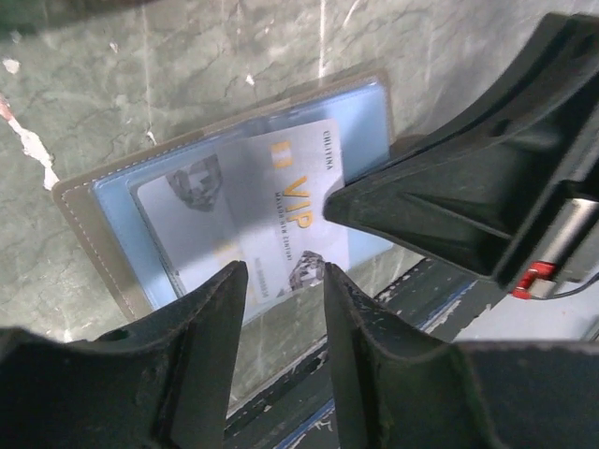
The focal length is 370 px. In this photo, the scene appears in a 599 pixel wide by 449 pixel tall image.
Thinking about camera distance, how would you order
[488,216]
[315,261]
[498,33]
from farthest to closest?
[498,33], [315,261], [488,216]

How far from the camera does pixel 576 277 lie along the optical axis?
0.459 feet

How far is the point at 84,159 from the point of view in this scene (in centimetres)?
13.2

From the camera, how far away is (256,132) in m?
0.155

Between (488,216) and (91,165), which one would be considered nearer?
(91,165)

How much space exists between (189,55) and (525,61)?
131 millimetres

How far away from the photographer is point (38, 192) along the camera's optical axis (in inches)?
5.00

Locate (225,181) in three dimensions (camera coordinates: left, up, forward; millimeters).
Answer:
(31, 19, 153)

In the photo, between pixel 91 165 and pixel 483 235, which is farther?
pixel 483 235

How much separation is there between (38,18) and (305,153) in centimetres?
10.4

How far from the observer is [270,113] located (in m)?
0.163

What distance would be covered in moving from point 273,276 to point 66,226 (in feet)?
0.303

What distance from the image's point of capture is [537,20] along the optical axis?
25.0 centimetres

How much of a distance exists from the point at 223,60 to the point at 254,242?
0.079 metres

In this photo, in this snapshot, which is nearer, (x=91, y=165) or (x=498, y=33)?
(x=91, y=165)

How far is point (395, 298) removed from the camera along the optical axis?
0.270 m

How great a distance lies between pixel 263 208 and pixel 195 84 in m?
0.058

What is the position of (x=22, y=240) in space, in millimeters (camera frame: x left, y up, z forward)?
(99, -5, 130)

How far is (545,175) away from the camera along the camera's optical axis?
134 mm

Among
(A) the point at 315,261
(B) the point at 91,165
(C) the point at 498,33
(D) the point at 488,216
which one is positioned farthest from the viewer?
(C) the point at 498,33

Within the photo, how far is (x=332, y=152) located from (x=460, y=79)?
119 millimetres

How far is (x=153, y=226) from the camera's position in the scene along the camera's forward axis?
143mm

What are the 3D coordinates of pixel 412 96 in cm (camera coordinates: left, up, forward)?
(-6.5, 7.5, 21.0)
